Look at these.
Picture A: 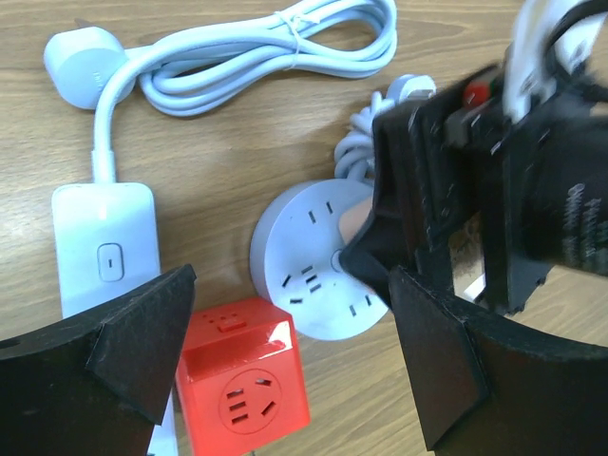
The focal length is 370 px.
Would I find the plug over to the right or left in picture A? left
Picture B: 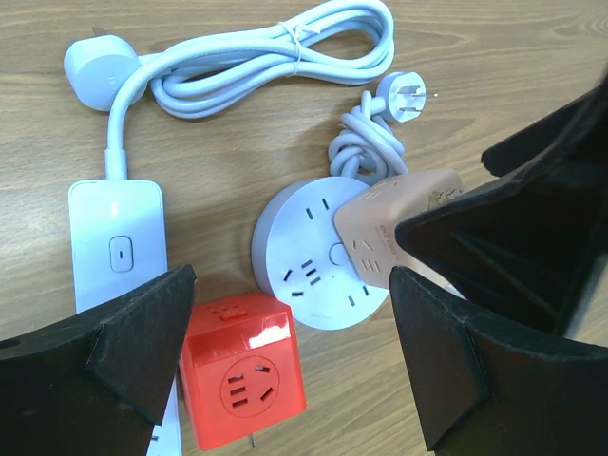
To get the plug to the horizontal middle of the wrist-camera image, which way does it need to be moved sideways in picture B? right
